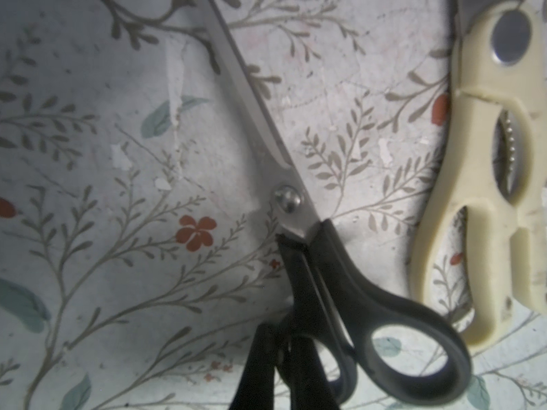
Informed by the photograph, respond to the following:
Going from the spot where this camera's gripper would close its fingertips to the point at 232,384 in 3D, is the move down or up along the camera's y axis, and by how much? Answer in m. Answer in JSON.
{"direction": "down", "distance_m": 0.021}

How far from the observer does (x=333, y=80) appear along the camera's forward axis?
7.9 centimetres

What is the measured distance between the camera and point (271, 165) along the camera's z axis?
79mm

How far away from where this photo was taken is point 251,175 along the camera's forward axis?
8.1 cm

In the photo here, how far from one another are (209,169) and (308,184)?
0.117 ft

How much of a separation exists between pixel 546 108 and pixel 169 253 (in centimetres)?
14.1

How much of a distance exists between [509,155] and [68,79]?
6.01 inches

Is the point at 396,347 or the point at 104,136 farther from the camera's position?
the point at 396,347

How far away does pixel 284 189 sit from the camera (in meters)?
0.079

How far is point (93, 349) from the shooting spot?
89mm

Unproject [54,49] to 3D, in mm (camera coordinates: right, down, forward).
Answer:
(-64, -43, 69)

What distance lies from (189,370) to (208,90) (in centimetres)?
10.1

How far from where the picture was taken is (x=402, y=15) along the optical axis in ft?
0.251

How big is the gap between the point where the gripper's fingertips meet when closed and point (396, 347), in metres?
0.055

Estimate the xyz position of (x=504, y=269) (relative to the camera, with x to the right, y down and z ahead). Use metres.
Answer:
(0.089, 0.023, 0.086)

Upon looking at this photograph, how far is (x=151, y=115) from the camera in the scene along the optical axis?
2.96 inches

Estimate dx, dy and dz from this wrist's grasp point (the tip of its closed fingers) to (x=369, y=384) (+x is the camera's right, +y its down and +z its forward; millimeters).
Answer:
(42, 29, 11)

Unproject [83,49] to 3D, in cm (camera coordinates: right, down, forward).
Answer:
(-5.6, -4.4, 7.0)

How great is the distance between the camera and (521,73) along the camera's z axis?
0.074 meters

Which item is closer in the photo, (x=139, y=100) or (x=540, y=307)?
(x=139, y=100)

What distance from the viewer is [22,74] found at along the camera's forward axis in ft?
0.230

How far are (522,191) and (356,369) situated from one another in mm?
87

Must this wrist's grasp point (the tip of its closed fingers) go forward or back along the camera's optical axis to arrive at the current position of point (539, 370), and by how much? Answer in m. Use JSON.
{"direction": "forward", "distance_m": 0.021}

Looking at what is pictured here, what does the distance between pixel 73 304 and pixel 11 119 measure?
60 millimetres

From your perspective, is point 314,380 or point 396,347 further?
point 396,347
